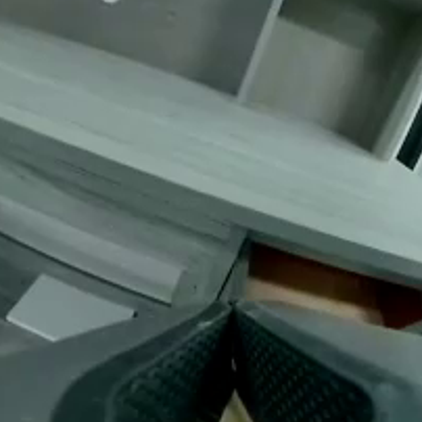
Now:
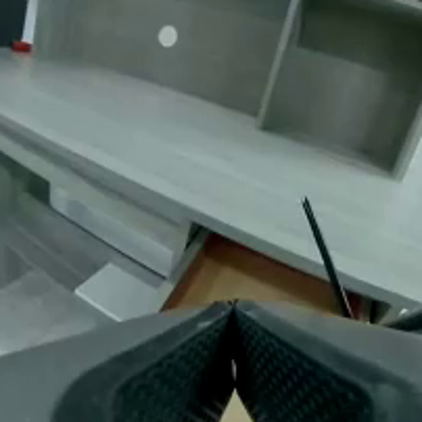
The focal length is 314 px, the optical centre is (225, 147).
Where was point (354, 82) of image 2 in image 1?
[328, 58]
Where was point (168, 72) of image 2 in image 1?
[109, 33]
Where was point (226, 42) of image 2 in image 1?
[187, 3]
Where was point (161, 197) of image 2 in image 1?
[239, 210]
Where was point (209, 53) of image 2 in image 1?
[165, 14]
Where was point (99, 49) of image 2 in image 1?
[18, 2]
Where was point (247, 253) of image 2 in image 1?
[269, 260]
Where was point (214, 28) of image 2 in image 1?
out of view
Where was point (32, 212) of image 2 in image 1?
out of view
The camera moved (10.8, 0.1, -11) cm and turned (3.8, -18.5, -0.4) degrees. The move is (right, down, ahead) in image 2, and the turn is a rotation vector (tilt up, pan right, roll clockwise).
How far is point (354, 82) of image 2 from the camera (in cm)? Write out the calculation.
Match in image 1: (328, 58)
Lens distortion: too large to triangulate
Estimated depth ≈ 58.2 cm
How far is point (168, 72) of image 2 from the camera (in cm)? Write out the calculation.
Match in image 1: (109, 33)
Lens distortion: too large to triangulate
Estimated depth ≈ 72.4 cm
